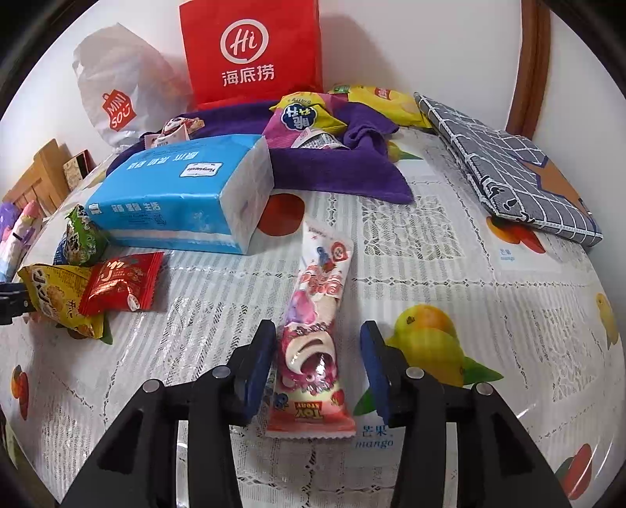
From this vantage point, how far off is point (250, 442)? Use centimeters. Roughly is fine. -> 9 cm
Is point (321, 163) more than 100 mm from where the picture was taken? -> yes
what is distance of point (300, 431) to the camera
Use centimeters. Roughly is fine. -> 9 cm
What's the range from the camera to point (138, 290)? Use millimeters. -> 126 mm
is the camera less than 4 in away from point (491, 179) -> no
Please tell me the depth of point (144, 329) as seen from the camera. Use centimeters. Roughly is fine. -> 12 cm
